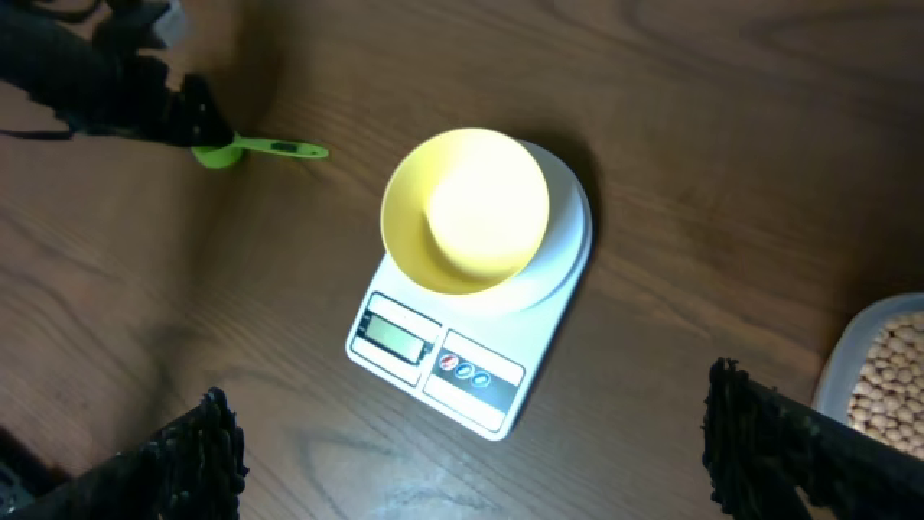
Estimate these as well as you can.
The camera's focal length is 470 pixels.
Query: Distance from the end of the fingers to the yellow bowl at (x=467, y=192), please.
Result: 11 inches in a straight line.
Query: What distance is the white scale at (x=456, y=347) from the robot's fingertips?
Result: approx 11 inches
